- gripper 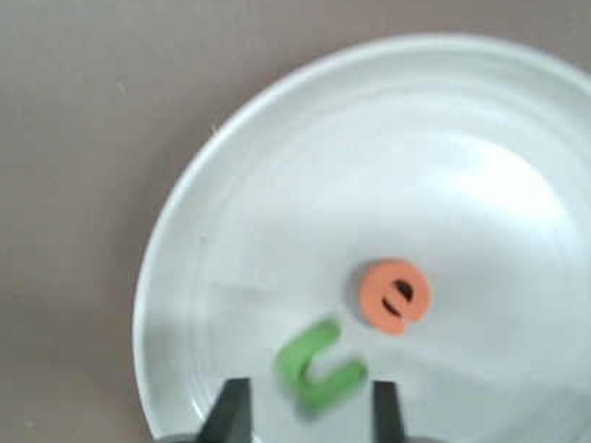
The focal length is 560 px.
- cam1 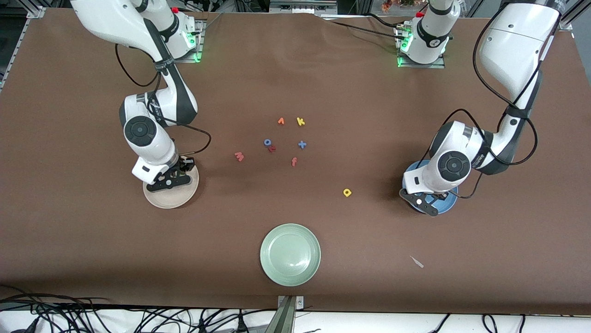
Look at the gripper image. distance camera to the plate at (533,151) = 0.190 m
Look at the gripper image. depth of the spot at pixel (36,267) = 0.206 m
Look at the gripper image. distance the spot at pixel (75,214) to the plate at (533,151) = 0.164 m
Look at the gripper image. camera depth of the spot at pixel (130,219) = 0.204 m
